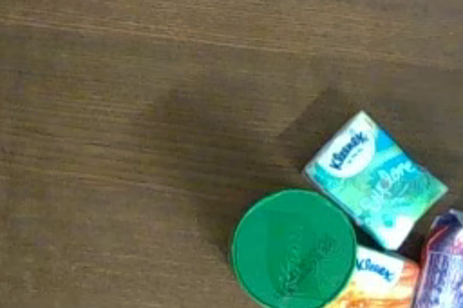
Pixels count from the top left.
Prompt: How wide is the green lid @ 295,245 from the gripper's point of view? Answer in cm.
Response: 6.5

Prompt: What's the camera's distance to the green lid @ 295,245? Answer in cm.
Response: 31.0

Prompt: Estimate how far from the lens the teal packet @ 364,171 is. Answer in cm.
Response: 36.0

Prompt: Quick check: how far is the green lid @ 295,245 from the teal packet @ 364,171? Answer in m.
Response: 0.084

